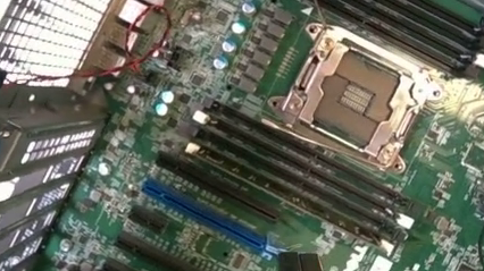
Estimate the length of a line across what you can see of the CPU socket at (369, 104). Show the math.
Real span ≈ 8.3 cm
Opposite edges: (299, 72), (412, 124)
Span in pixels = √((412 - 299)² + (124 - 72)²) = 124 px
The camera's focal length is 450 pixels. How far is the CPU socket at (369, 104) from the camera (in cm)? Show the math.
Distance = focal length · real span / span in pixels = 450 · 8.3 / 124 = 30.1 cm
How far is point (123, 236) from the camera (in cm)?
29.5
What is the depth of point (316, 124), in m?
0.299
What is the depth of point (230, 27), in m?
0.303
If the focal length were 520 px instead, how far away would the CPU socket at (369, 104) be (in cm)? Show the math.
Distance = focal length · real span / span in pixels = 520 · 8.3 / 124 = 34.8 cm
